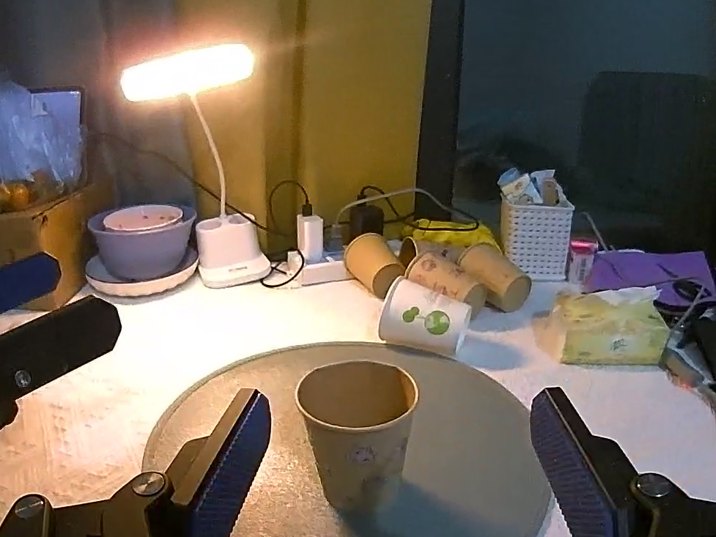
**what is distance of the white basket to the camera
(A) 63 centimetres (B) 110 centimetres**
(A)

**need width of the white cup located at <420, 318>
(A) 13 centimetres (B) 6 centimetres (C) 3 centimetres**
(B)

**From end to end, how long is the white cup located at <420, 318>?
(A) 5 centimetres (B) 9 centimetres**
(B)

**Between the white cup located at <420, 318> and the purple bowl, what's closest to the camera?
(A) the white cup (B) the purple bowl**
(A)

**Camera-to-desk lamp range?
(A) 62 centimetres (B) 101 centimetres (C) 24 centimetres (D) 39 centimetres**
(A)

